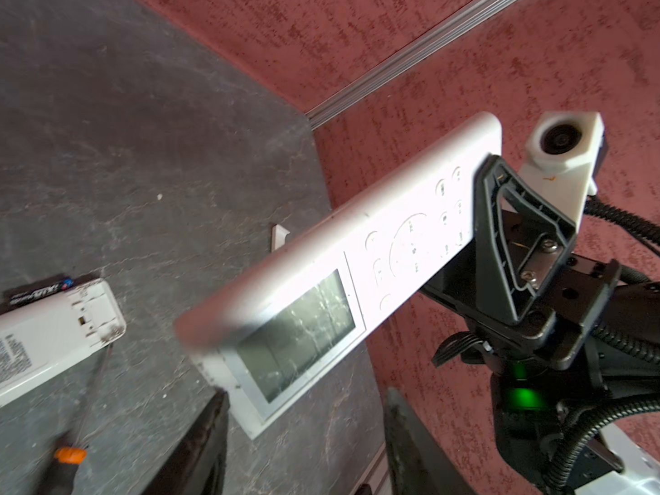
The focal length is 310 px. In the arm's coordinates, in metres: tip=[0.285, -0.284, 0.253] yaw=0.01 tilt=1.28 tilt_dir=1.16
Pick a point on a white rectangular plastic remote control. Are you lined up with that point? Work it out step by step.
White rectangular plastic remote control: at (283, 322)
Going straight down, the gripper lands at: (261, 414)
Gap right in the image ≈ -0.012 m, after correcting for the viewing angle (in raw pixels, the point is right of the landing spot)
Gap up in the image ≈ 0.022 m
Image right, in the arm's axes = (cos(yaw), sin(yaw)) = (cos(0.01), sin(0.01)) = (1.000, 0.010)
Image up, in the arm's axes = (-sin(yaw), cos(yaw)) = (-0.010, 1.000)
Move = gap right × image right + gap up × image up = -0.012 × (1.000, 0.010) + 0.022 × (-0.010, 1.000) = (-0.012, 0.022) m
New position = tip + move = (0.285, -0.284) + (-0.012, 0.022) = (0.273, -0.262) m
Length of the move = √((-0.012)² + 0.022²) = 0.025 m
Lined up (within 0.02 m)? 0.025 ≥ 0.02, so no
